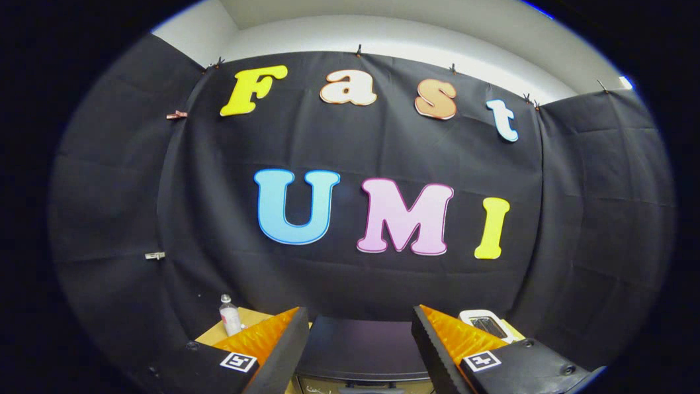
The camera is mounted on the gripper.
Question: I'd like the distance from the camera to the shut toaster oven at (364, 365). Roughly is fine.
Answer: 0.25 m.

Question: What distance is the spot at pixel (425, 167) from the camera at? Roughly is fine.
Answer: 0.80 m.

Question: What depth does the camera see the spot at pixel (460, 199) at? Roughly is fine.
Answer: 0.79 m.

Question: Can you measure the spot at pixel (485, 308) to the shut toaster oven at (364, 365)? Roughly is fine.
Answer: 0.84 m.

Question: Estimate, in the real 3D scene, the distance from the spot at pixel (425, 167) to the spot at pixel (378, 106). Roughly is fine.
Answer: 0.35 m.

